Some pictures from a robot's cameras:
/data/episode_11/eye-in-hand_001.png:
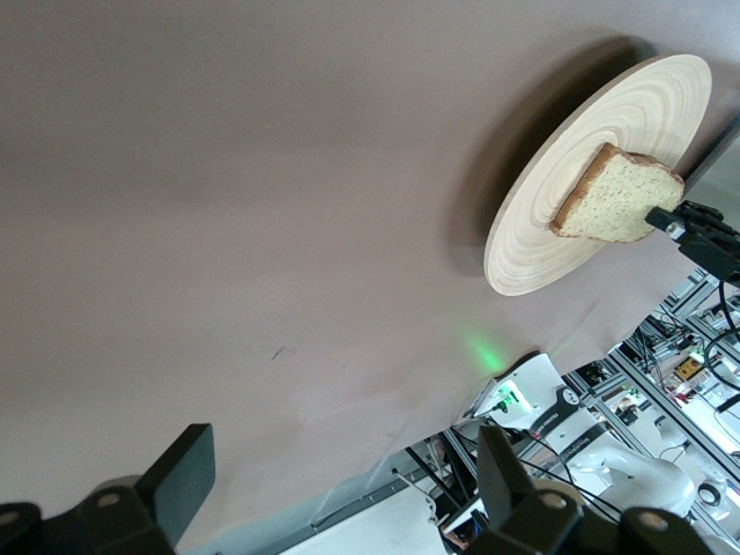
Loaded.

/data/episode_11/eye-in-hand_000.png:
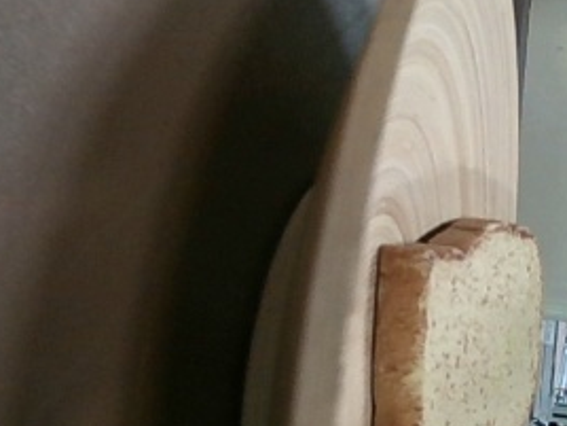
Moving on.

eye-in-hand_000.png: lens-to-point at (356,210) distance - 13.7 cm
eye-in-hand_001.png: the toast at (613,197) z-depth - 53.7 cm
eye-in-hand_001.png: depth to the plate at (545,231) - 55.4 cm
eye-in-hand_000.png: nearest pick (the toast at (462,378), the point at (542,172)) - the toast at (462,378)
